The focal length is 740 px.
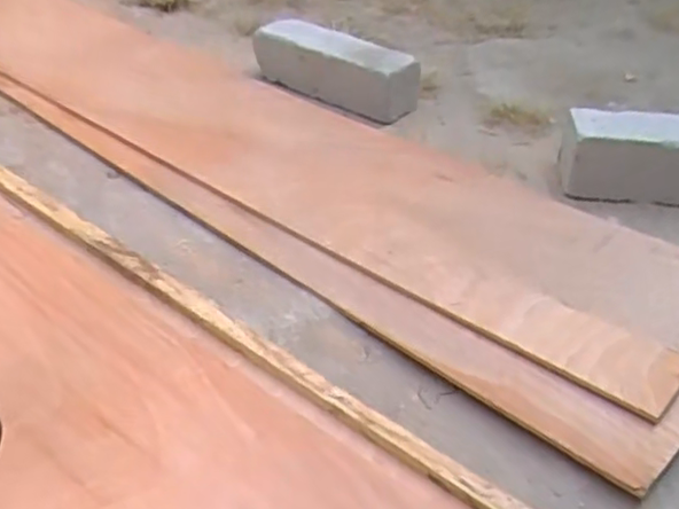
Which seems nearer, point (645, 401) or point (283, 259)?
point (645, 401)

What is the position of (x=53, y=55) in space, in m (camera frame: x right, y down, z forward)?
(-0.477, -0.332, 1.249)

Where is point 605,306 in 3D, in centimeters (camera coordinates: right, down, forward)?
(30.8, 6.0, 84.8)

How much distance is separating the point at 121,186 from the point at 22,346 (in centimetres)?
32.4

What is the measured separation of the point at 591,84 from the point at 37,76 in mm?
949

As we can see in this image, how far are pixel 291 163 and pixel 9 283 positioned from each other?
1.352ft

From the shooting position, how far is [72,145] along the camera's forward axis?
110.9 centimetres

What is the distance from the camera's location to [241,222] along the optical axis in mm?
964

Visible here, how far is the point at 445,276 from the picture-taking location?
0.898 m

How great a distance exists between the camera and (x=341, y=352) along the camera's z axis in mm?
841

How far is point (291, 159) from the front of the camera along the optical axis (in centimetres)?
109.2

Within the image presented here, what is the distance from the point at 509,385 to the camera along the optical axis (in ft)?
2.487

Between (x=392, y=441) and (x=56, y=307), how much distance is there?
16.05 inches

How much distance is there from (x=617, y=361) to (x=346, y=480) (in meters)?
0.316

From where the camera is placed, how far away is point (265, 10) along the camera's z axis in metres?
1.721

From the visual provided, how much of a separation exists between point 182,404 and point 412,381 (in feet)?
0.790

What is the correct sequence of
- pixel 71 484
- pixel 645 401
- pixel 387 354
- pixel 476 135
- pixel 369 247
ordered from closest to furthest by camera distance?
pixel 71 484 → pixel 645 401 → pixel 387 354 → pixel 369 247 → pixel 476 135

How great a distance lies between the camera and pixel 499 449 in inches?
28.88

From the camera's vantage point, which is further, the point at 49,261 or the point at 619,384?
the point at 49,261

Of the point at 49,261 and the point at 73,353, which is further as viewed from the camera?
the point at 49,261

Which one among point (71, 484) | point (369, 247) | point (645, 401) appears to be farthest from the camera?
point (369, 247)

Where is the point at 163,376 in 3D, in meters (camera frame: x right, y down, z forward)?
(-0.177, 0.123, 0.752)

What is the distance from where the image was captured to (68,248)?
908mm
